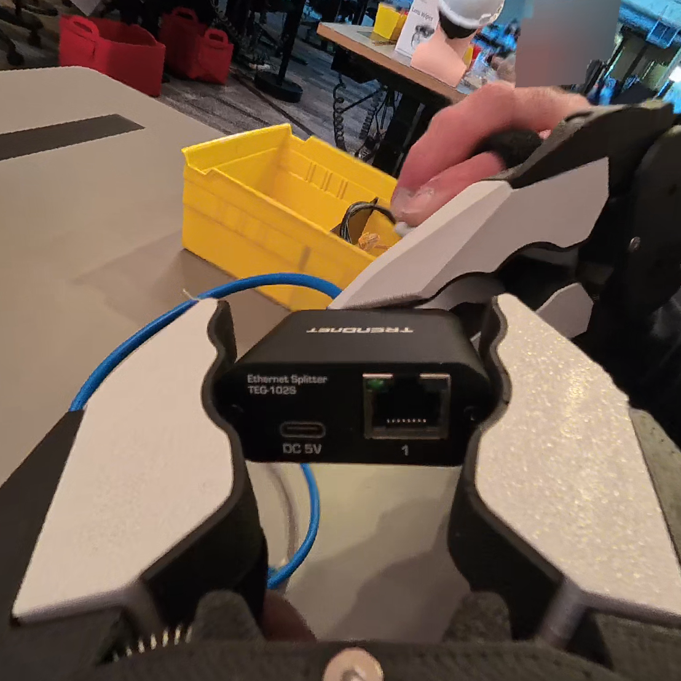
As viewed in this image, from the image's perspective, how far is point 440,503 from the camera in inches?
15.08

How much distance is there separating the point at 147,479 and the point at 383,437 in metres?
0.043

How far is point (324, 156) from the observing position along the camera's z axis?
0.616 meters

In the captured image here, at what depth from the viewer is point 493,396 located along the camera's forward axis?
95 mm

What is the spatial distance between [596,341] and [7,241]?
1.533ft

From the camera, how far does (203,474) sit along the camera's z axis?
0.076 metres

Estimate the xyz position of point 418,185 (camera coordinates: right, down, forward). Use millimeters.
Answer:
(30, -59, 188)

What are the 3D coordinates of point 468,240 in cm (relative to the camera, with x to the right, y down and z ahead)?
(3.8, -2.9, 14.3)

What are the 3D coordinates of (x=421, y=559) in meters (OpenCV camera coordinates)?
(0.057, 0.151, 0.339)

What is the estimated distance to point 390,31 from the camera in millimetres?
2087

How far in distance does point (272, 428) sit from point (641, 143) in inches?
6.07

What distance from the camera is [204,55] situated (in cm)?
319.0

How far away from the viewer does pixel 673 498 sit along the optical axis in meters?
0.070

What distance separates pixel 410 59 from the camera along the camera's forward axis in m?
1.809

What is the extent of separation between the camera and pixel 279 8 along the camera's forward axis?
4.053 m
